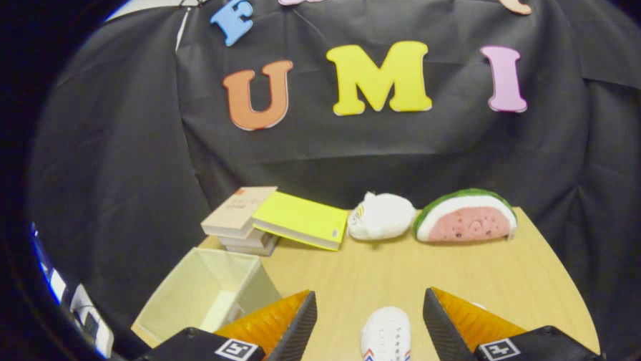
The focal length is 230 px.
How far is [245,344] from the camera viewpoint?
2.69 inches

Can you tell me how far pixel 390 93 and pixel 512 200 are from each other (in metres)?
0.701

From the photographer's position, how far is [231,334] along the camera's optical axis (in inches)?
3.18

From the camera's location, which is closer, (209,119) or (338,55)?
(338,55)

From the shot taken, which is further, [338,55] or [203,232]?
[203,232]

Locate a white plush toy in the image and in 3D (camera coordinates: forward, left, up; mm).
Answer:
(383, 215), at (584, -163, -106)

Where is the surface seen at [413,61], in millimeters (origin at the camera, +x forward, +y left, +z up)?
(676, -301, 500)

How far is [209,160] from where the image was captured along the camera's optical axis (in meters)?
1.093

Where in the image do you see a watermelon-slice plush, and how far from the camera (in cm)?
(466,215), 49.3 cm

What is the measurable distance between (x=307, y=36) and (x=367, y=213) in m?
0.818

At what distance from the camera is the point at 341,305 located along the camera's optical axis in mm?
418

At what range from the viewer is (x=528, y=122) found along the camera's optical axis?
582mm

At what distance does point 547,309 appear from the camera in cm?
20.4

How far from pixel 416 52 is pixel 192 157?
1180 millimetres

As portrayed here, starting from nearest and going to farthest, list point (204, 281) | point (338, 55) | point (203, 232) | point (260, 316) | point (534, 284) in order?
point (260, 316) < point (534, 284) < point (204, 281) < point (338, 55) < point (203, 232)

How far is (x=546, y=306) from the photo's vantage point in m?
0.214

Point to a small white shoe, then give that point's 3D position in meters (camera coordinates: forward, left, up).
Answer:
[385,353], at (0.233, -0.076, -0.288)

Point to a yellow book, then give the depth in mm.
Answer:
(302, 220), 658 mm

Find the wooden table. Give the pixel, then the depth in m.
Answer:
[516,271], 0.346 m

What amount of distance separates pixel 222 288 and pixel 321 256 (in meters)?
0.296

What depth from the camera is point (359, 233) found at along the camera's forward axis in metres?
0.617

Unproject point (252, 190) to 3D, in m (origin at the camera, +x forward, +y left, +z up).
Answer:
(0.836, 0.254, -0.037)
